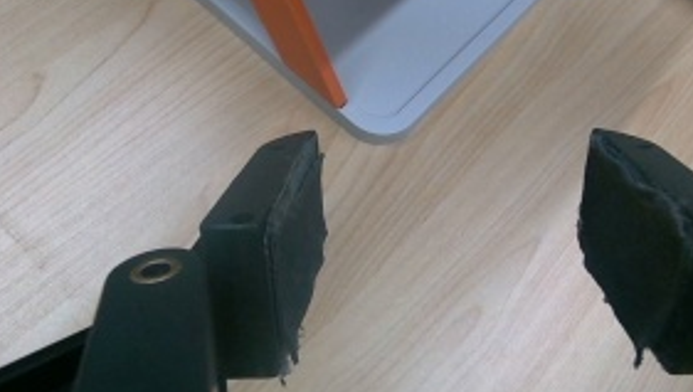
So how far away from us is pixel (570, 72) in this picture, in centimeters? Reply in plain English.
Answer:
From the viewpoint of this photo, pixel (570, 72) is 30.2 centimetres away.
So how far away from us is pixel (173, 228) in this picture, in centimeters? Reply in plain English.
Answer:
From the viewpoint of this photo, pixel (173, 228) is 25.3 centimetres away.
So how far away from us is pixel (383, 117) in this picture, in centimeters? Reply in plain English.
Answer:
From the viewpoint of this photo, pixel (383, 117) is 27.2 centimetres away.
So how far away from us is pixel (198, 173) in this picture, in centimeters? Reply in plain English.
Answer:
From the viewpoint of this photo, pixel (198, 173) is 26.2 centimetres away.
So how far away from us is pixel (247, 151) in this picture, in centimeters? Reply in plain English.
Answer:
From the viewpoint of this photo, pixel (247, 151) is 26.8 centimetres away.
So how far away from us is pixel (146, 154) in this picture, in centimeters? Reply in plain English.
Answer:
From the viewpoint of this photo, pixel (146, 154) is 26.3 centimetres away.
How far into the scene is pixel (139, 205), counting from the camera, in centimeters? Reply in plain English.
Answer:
The distance from the camera to pixel (139, 205) comes out to 25.5 centimetres.
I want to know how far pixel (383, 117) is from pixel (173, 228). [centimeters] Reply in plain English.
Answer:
The straight-line distance between pixel (383, 117) and pixel (173, 228) is 11.2 centimetres.
